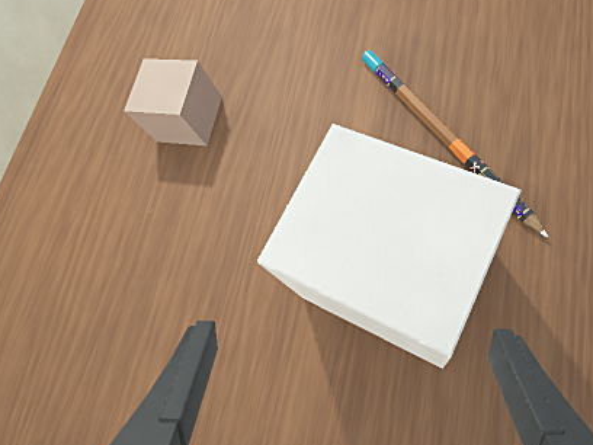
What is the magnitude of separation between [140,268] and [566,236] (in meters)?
0.231

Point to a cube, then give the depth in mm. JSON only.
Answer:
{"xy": [173, 101], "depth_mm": 269}

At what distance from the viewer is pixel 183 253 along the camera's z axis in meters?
0.276

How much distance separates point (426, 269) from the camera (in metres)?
0.162

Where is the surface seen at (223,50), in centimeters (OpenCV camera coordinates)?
(-5.0, -11.8, 32.1)

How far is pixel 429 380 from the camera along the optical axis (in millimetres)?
221

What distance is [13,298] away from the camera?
0.966 feet

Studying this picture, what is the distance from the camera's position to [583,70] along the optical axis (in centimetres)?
25.2

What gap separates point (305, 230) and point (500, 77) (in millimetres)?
166

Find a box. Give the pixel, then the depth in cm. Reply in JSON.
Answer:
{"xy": [390, 240], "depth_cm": 16.9}

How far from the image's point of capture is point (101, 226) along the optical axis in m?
0.297

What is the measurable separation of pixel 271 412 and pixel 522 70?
0.230m

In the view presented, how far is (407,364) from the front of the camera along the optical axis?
22.6 centimetres

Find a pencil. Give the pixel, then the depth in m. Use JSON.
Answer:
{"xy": [445, 134], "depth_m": 0.252}

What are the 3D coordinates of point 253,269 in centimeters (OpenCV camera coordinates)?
(-2.3, 2.6, 26.2)

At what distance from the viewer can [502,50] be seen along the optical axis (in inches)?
10.57
